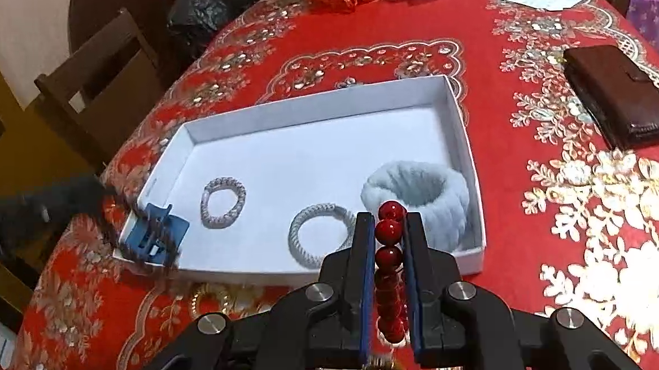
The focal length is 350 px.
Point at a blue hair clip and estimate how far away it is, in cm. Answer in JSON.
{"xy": [145, 237], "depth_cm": 28.3}
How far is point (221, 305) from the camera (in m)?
0.24
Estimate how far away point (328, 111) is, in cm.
38.9
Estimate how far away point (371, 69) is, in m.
0.47
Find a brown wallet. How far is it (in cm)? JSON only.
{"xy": [623, 96], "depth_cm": 29.5}
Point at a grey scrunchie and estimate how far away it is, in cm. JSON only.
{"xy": [415, 184], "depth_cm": 24.8}
